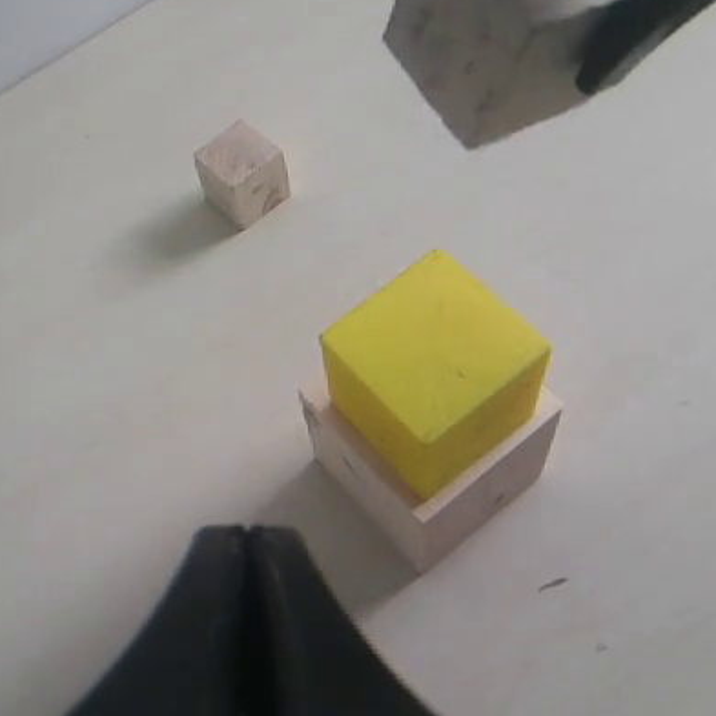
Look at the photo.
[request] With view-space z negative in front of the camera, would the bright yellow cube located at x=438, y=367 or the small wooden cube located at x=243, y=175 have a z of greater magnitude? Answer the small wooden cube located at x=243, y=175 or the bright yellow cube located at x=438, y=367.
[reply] The small wooden cube.
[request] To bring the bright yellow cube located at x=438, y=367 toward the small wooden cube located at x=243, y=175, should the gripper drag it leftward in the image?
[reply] Yes.
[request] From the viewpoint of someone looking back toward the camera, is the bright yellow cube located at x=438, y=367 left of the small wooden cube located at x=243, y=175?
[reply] Yes.
